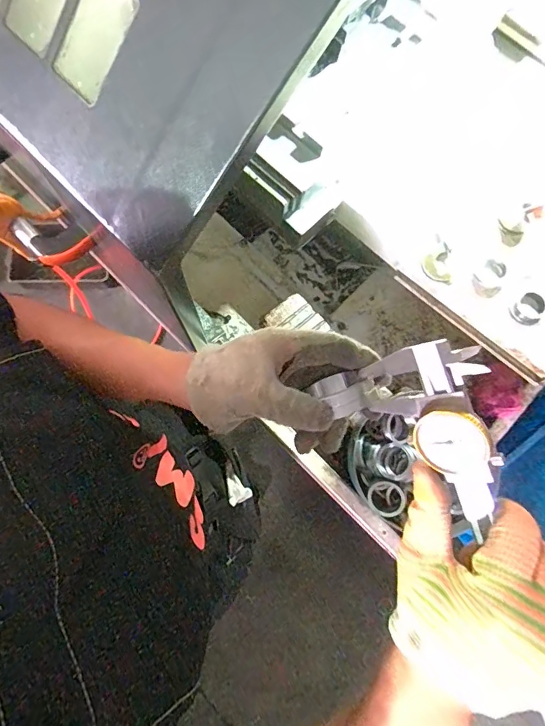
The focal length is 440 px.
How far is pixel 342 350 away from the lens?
30.0 centimetres

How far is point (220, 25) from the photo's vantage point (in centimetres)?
28.2

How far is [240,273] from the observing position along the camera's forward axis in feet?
2.915

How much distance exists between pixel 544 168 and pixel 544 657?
29.17 inches

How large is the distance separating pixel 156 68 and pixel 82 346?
22.1 centimetres

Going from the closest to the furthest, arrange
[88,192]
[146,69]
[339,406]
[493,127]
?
[339,406] < [146,69] < [88,192] < [493,127]

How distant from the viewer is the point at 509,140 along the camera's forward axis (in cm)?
69.5

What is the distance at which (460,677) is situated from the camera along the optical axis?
0.880ft

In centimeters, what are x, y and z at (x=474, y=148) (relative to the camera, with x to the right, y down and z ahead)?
(31.4, -33.8, 68.9)

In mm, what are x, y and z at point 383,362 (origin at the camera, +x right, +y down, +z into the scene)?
(65, -1, 265)

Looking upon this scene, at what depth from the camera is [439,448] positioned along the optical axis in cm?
25.7

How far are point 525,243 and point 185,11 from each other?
0.588m

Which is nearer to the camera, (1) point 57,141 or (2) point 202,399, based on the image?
(2) point 202,399

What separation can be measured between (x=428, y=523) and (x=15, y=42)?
0.486 metres

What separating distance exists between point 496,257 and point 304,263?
0.361 metres

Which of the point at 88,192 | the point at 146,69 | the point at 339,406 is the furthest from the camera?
the point at 88,192

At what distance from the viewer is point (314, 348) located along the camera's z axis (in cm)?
30.1

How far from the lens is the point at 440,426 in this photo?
25.2 cm

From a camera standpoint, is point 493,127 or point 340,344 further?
point 493,127

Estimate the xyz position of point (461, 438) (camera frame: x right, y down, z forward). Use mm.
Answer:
(103, 40, 250)

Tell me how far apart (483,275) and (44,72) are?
615mm

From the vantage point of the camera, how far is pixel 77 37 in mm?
316

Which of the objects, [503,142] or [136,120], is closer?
[136,120]
